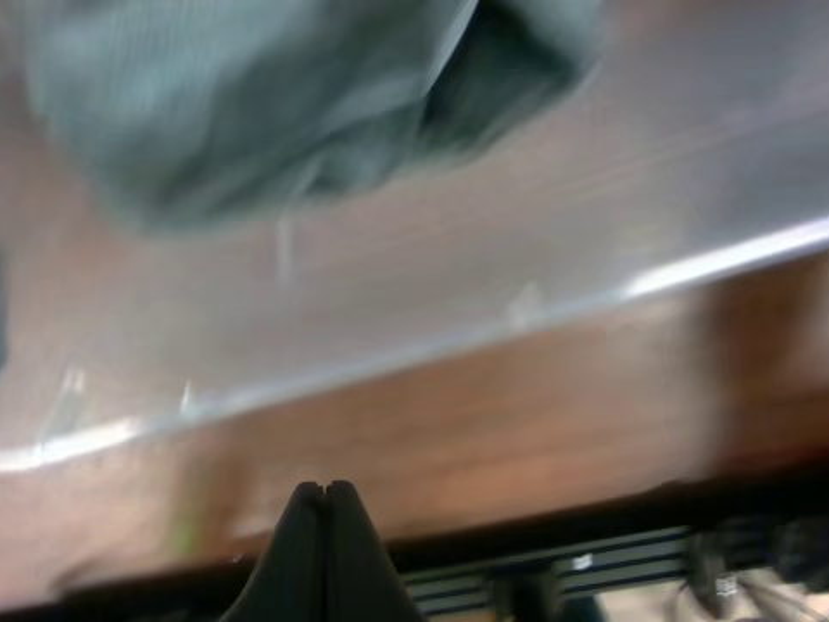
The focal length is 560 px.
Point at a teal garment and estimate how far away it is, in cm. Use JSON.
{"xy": [232, 109], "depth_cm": 21.4}
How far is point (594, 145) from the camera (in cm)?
23.3
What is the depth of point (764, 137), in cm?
23.1
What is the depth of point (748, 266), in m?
0.263
